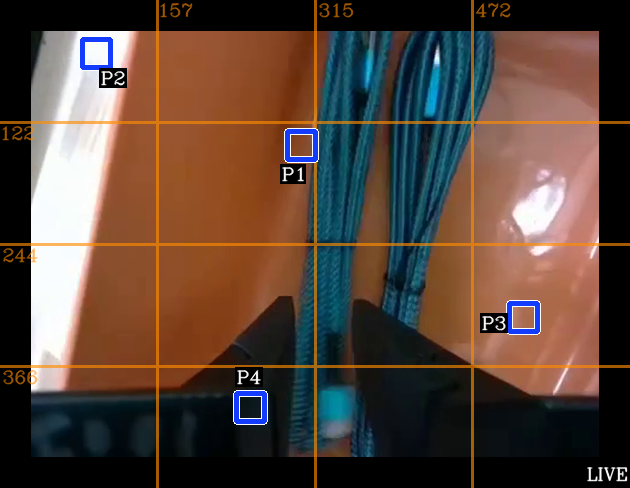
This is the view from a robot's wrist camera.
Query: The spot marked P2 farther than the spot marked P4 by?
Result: Roughly 13.0 cm farther from the camera.
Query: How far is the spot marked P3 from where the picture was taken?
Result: I'd estimate 13.2 cm.
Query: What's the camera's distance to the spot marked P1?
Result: Depth: 14.3 cm.
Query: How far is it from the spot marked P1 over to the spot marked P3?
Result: I get 9.7 cm.
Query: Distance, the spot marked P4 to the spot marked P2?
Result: 19.6 cm
